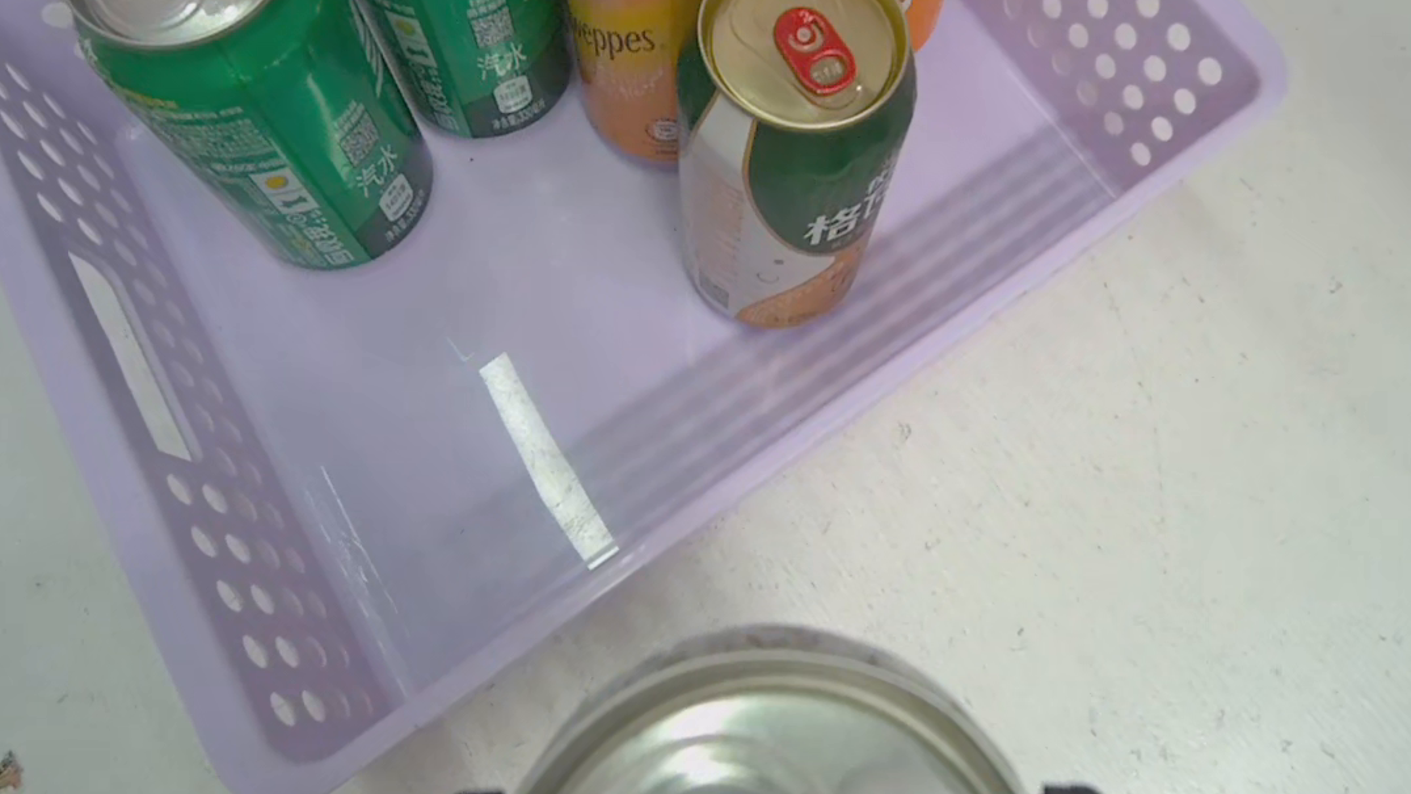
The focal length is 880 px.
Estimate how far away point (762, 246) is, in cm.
26.3
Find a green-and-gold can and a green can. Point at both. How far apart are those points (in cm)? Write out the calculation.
Green-and-gold can: pixel (800, 72), depth ≈ 22.5 cm
Green can: pixel (223, 29), depth ≈ 21.7 cm
Difference across the image ≈ 14.4 cm
Depth difference = 22.5 - 21.7 = 0.8 cm
Straight-line distance = sqrt(difference across the image^2 + depth difference^2) = sqrt(14.4^2 + 0.8^2) = 14.4 cm
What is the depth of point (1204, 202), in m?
0.354
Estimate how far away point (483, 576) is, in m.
0.289
